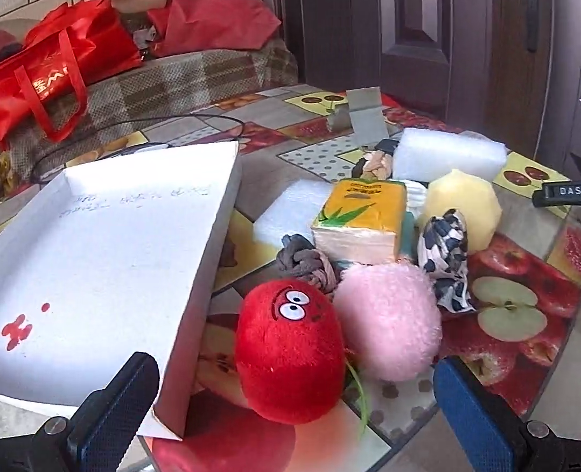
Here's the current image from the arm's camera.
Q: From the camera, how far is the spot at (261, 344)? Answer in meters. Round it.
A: Close to 0.12 m.
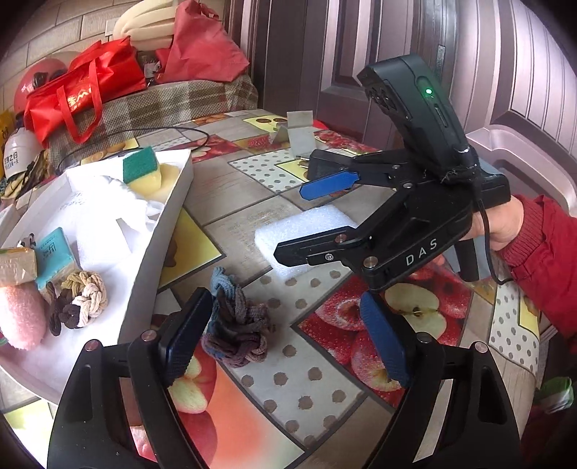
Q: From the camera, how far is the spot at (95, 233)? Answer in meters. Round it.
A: Close to 0.15 m.
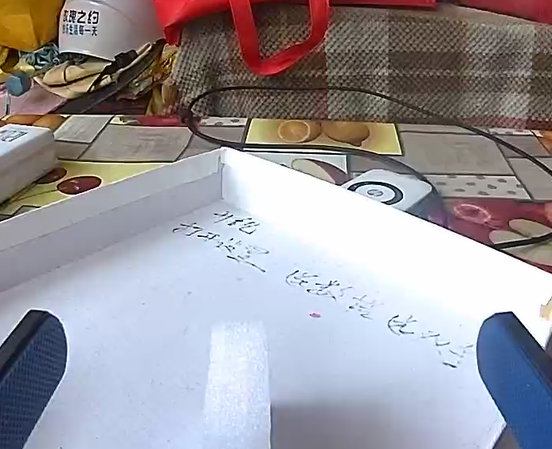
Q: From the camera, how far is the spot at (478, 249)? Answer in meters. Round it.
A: Close to 0.23 m.
